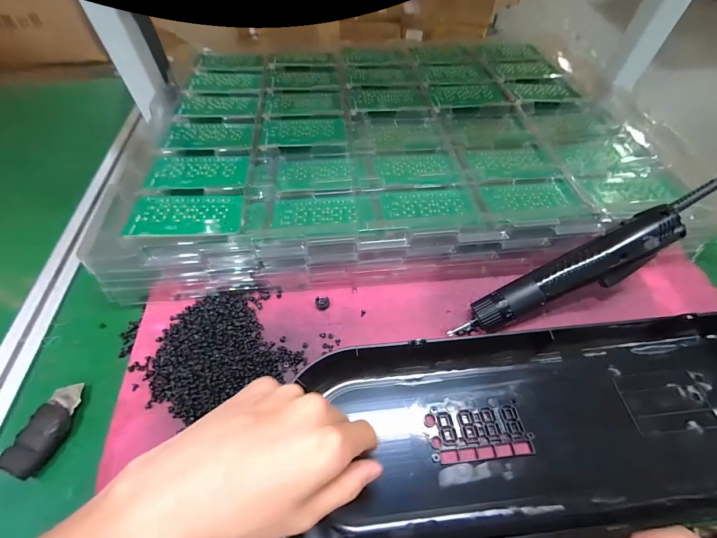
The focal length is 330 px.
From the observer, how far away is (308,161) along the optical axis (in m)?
0.406

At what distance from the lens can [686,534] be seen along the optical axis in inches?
8.61

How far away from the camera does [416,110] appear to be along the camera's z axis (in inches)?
18.26

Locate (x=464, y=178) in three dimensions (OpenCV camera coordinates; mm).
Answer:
(125, -106, 392)

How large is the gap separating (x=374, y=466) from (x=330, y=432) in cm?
6.1

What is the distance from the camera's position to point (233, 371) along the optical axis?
30.3 cm

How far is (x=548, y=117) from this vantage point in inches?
18.23

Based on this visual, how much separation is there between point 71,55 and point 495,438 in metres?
1.280

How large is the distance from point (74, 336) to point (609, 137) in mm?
669

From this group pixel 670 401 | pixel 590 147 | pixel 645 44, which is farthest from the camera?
pixel 645 44

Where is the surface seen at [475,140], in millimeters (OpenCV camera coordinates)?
(153, -168, 438)

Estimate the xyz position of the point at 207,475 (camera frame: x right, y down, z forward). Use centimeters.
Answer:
(-7.4, 10.2, 16.5)

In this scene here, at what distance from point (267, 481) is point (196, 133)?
1.316 feet

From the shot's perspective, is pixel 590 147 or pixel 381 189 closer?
pixel 381 189

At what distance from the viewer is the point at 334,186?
0.386 m

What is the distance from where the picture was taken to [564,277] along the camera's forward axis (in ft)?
1.017

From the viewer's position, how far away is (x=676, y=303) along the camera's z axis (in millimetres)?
358

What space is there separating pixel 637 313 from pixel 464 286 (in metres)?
0.176

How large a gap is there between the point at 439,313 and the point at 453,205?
0.388ft

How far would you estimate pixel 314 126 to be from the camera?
1.419 ft

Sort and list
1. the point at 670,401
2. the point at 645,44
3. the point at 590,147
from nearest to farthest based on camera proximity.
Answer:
the point at 670,401, the point at 590,147, the point at 645,44

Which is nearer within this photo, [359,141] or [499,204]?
[499,204]

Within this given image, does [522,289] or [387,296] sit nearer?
[522,289]
